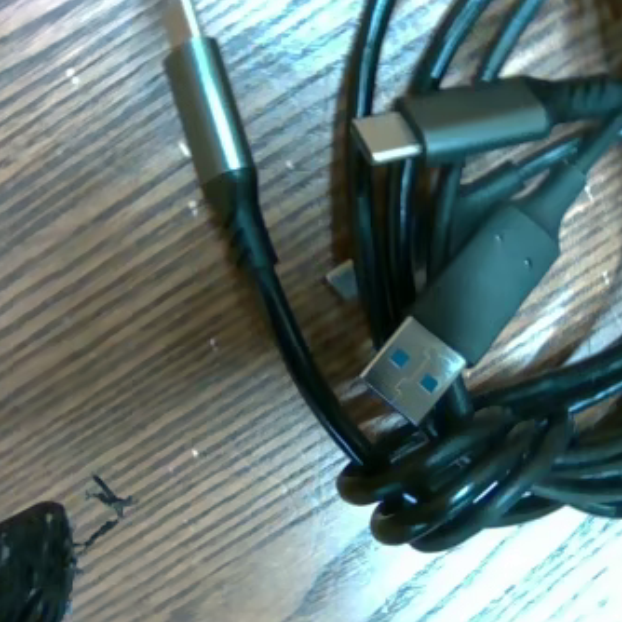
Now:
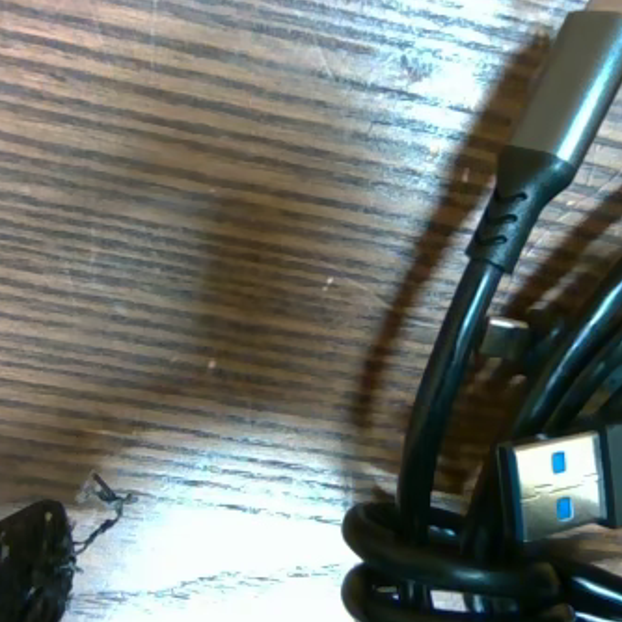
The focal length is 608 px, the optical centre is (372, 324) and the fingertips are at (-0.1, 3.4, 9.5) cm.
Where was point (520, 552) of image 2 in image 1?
[457, 414]
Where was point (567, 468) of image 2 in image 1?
[408, 355]
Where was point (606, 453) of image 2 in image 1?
[426, 323]
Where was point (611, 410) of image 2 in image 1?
[432, 271]
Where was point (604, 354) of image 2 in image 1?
[394, 247]
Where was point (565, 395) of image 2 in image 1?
[387, 296]
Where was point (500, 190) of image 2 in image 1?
[220, 216]
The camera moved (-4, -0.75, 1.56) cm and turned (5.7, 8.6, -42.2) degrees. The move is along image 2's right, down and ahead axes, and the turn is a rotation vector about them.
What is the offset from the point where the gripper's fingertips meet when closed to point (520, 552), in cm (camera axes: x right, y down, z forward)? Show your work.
In image 1: (457, 414)
Lens distortion: small
Corrected for the turn = (457, 414) rotated by (-5.7, -8.6, 42.2) degrees = (268, 474)
Parallax in x = 268 - 520 = -252 px
Pixels from centre = 268 - 372 = -104 px
Depth = (focal length * move right - pixels from centre * move ahead) / parallax = (608 * (-4) - (-104) * 1.56) / (-252) = (-2432 - (-162.24)) / (-252) = -2269.76 / (-252) = 9.0 cm
Right of the camera = (x - centre x) * depth / focal length = (520 - 372) * 9.0 / 608 = 2.2 cm
Down from the camera = (y - centre y) * depth / focal length = (552 - 324) * 9.0 / 608 = 3.4 cm
Offset = (right, down, depth) - fingertips = (2.2, 3.4, 9.0) - (-0.1, 3.4, 9.5) = (2.3, 0.0, -0.5) cm
Between the fingers? maybe
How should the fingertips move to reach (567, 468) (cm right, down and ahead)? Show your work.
In image 1: (408, 355)
Lens distortion: small
Corrected for the turn = (408, 355) rotated by (-5.7, -8.6, 42.2) degrees = (272, 395)
Parallax in x = 272 - 567 = -295 px
Pixels from centre = 272 - 372 = -100 px
Depth = (focal length * move right - pixels from centre * move ahead) / parallax = (608 * (-4) - (-100) * 1.56) / (-295) = (-2432 - (-156)) / (-295) = -2276 / (-295) = 7.7 cm
Right of the camera = (x - centre x) * depth / focal length = (567 - 372) * 7.7 / 608 = 2.5 cm
Down from the camera = (y - centre y) * depth / focal length = (468 - 324) * 7.7 / 608 = 1.8 cm
Offset = (right, down, depth) - fingertips = (2.5, 1.8, 7.7) - (-0.1, 3.4, 9.5) = (2.6, -1.6, -1.8) cm
Between the fingers? no
